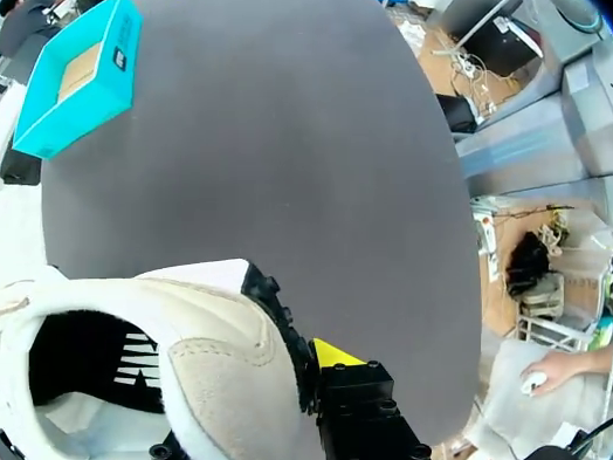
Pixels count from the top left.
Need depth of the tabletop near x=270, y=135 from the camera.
404mm
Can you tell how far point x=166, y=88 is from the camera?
387mm
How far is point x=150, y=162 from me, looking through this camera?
380mm
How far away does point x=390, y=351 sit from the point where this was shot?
413mm
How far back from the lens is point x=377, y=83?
429mm
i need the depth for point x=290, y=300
398mm
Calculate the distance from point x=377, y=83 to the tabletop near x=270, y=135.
249mm
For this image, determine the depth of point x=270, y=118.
405mm
